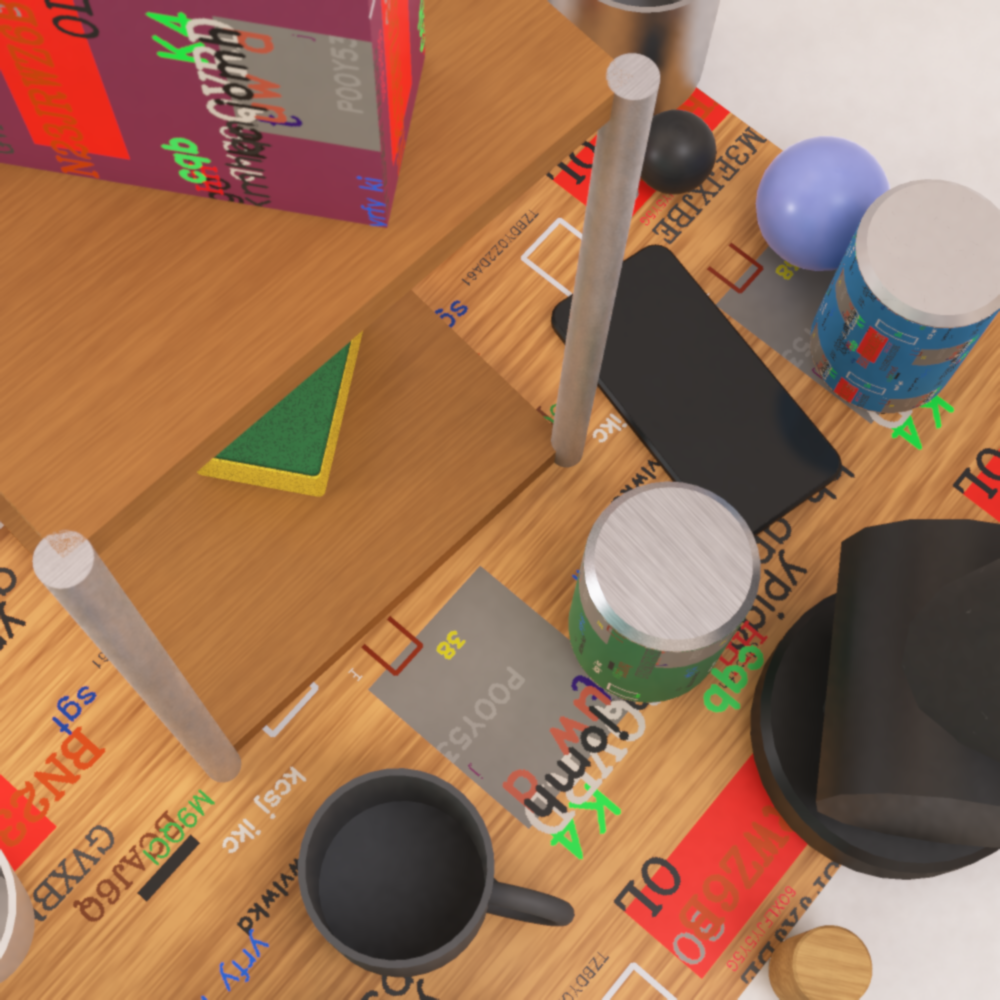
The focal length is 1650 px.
[request] So how far away from us is point 828,272 in this picture?
[reply] 854 mm.
[request] The ball at 817,199 and the can at 909,296: distance?
[reply] 92 mm.
[request] How far off is point 841,648 from whoever took this picture?
[reply] 673 mm.
[request] What distance is point 477,827 from the camera at?
[reply] 691 mm.
[request] how far away is the ball at 817,199 from the camera in this shot
[reply] 797 mm.
